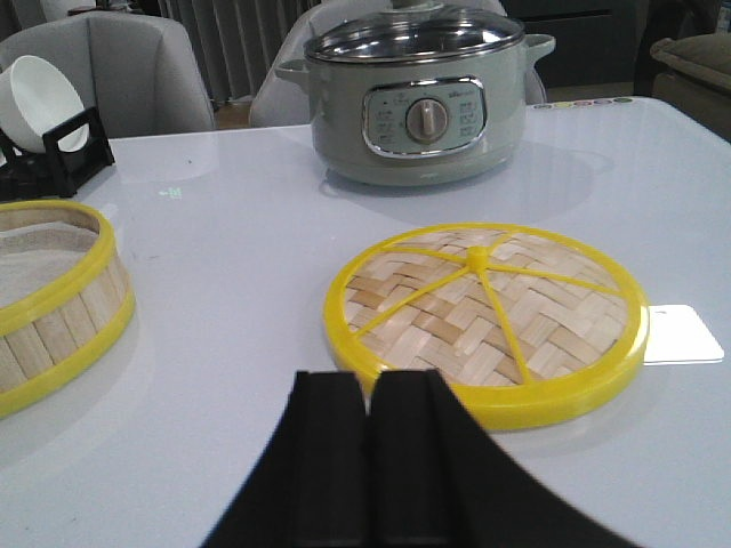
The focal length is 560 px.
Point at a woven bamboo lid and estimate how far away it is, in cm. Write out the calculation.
Location: (529, 320)
Edges: (331, 286), (641, 359)
Size in pixels = sqrt((641 - 331)**2 + (359 - 286)**2) = 318 px
Actual size ~ 21.1 cm
Depth = focal length * actual size / size in pixels = 560 * 21.1 / 318 = 37.2 cm
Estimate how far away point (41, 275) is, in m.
0.456
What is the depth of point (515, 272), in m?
0.386
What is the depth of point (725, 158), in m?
0.614
